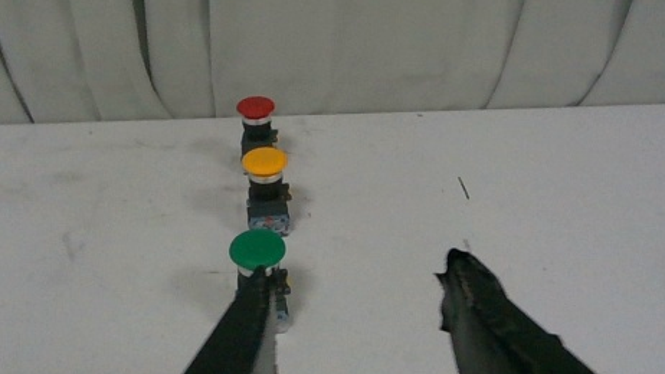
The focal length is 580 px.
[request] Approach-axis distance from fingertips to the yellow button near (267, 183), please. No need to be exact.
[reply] 321 mm in the pointing direction.
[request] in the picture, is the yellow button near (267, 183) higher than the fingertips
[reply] Yes.
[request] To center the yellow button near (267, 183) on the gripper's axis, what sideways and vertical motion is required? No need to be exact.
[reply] Move 27 mm to the left and 196 mm down.
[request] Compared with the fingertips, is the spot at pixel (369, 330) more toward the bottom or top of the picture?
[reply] The spot at pixel (369, 330) is nearer the bottom of the picture than the fingertips.
